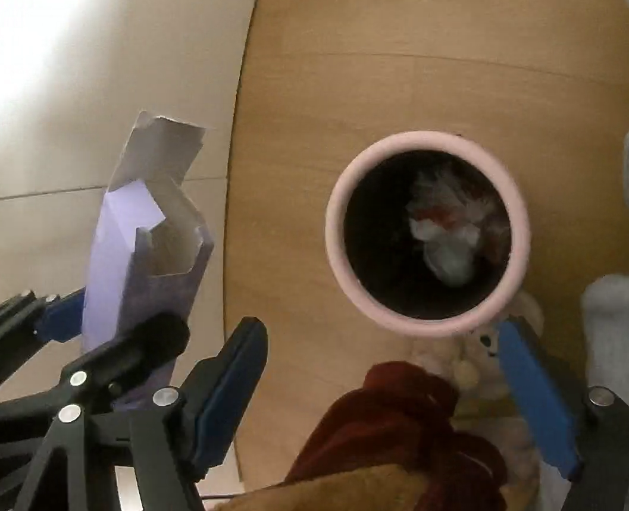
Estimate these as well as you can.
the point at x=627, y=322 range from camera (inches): 7.8
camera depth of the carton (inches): 3.7
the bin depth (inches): 12.0
